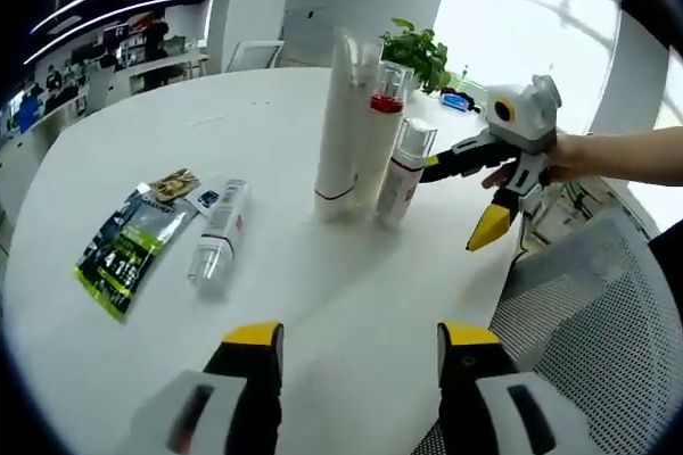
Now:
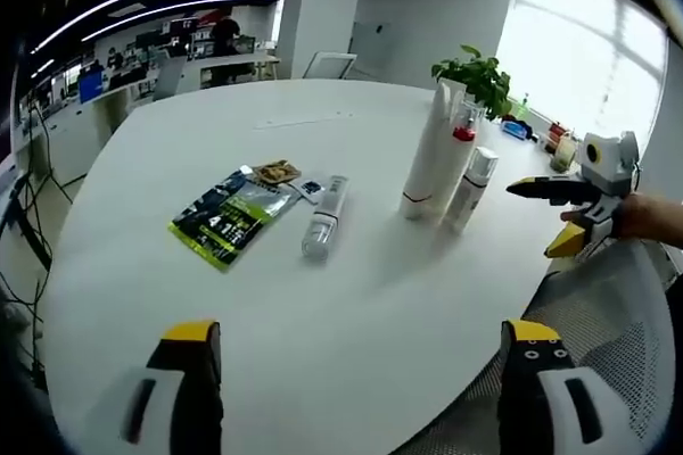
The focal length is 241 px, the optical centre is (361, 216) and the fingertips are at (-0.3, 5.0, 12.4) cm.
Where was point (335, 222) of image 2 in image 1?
[225, 245]
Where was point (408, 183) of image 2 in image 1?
[319, 177]
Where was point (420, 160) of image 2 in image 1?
[330, 145]
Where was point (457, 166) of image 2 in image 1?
[381, 147]
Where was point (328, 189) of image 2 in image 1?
[221, 200]
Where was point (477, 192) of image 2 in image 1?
[411, 178]
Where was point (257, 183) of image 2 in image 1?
[152, 203]
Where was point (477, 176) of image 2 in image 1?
[410, 157]
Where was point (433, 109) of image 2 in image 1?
[336, 71]
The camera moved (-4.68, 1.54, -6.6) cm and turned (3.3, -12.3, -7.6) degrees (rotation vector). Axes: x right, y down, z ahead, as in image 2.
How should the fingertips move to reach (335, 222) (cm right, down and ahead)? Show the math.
Match in image 1: (225, 245)
Lens distortion: too large to triangulate
Estimated depth: about 26.2 cm
Right of the camera = (x - centre x) * depth / focal length = (335 - 361) * 26.2 / 241 = -2.8 cm
Down from the camera = (y - centre y) * depth / focal length = (222 - 216) * 26.2 / 241 = 0.7 cm
Offset = (right, down, depth) - fingertips = (-2.8, 0.7, 26.2) - (-0.3, 5.0, 12.4) = (-2.5, -4.3, 13.8) cm
Between the fingers? no
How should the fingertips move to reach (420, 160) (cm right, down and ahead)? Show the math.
Match in image 1: (330, 145)
Lens distortion: too large to triangulate
Estimated depth: about 27.2 cm
Right of the camera: about 7.0 cm
Down from the camera: about -6.5 cm
Offset = (right, down, depth) - fingertips = (7.0, -6.5, 27.2) - (-0.3, 5.0, 12.4) = (7.3, -11.5, 14.8) cm
Between the fingers? no
